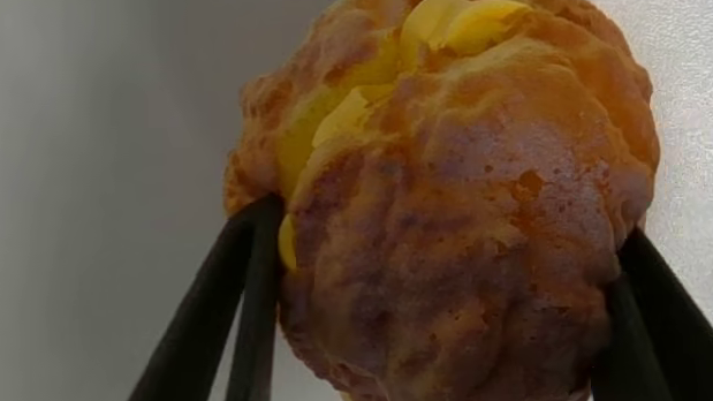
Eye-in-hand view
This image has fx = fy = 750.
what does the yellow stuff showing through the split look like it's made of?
Something like custard or cream
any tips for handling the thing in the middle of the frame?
Grip lightly, avoid squashing it
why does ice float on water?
Water expands as it freezes, so ice is less dense than liquid water.
When you look at this picture and think about how far things are from the camera, which would you say is nearer, the cream puff at <445, 214> or pixel <27, 33>? Use a full sentence.
The cream puff at <445, 214> and pixel <27, 33> differ in depth, and the closer of them is the cream puff at <445, 214>.
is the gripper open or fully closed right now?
It's partly open, with its fingers on either side of a puffy golden-brown item.
